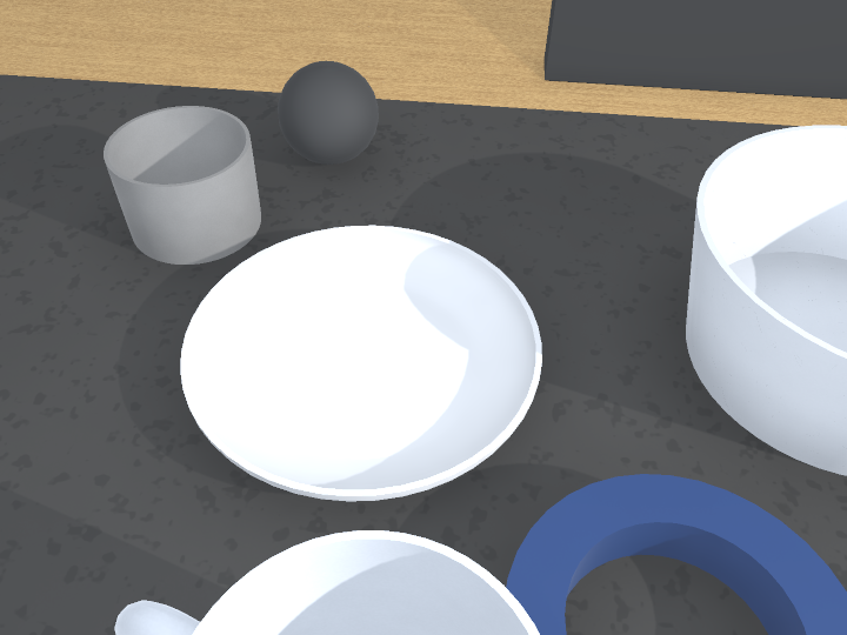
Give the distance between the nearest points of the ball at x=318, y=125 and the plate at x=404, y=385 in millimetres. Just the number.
61
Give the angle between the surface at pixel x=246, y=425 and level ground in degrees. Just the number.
18
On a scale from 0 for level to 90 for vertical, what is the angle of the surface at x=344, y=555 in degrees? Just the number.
90
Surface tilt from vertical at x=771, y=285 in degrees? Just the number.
90
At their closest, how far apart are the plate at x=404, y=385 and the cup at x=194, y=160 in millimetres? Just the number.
26
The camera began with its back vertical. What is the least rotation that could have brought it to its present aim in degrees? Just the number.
46
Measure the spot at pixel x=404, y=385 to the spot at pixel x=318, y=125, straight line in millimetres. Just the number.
160
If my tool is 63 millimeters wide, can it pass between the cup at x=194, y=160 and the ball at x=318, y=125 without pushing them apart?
No.
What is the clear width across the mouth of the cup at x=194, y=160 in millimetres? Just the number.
66
